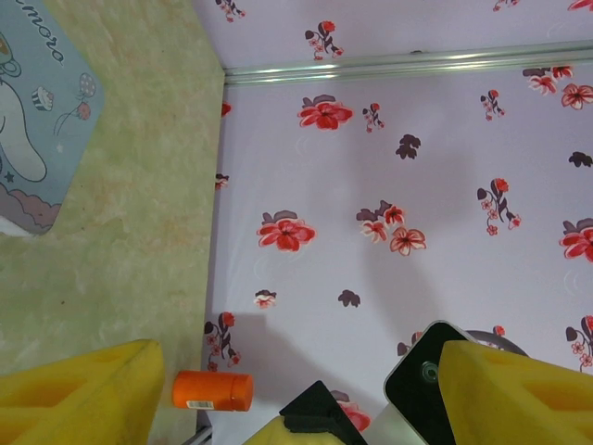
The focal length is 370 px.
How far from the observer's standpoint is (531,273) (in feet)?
2.223

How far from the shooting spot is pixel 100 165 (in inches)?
15.08

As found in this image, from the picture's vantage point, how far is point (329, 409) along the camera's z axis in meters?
0.160

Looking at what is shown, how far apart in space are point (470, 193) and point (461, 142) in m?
0.110

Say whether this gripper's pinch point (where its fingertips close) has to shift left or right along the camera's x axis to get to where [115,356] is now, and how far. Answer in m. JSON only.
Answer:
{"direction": "left", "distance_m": 0.042}

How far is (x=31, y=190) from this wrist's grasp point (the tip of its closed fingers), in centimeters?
20.0

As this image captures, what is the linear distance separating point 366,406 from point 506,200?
477 millimetres

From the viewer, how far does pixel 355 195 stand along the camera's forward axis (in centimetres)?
75.4

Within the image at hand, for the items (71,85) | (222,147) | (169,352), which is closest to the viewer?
(71,85)

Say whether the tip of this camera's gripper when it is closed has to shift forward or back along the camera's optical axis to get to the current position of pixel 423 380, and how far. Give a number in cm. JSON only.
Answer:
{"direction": "forward", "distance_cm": 6.2}

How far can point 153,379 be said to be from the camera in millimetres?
87

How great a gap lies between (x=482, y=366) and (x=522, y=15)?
32.51 inches

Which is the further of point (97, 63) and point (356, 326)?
point (356, 326)

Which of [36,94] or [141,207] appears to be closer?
[36,94]

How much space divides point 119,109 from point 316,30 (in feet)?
1.500

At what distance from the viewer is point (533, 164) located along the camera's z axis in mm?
722

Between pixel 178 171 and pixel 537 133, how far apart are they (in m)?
0.703

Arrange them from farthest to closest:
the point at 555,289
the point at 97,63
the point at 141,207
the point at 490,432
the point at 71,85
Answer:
the point at 555,289 → the point at 141,207 → the point at 97,63 → the point at 71,85 → the point at 490,432

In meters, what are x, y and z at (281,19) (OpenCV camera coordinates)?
(-0.029, -0.385, 0.685)

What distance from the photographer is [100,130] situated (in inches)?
15.12

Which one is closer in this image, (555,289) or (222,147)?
(555,289)

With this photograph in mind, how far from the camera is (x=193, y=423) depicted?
0.611m

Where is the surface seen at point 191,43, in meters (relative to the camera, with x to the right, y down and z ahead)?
(-0.179, -0.305, 0.616)

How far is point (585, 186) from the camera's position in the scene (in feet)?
2.299

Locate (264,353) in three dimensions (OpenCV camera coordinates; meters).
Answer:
(-0.062, 0.253, 0.701)

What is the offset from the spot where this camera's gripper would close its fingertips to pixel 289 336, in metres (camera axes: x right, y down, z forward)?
(-0.015, 0.192, 0.608)

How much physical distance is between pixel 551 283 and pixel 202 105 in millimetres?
723
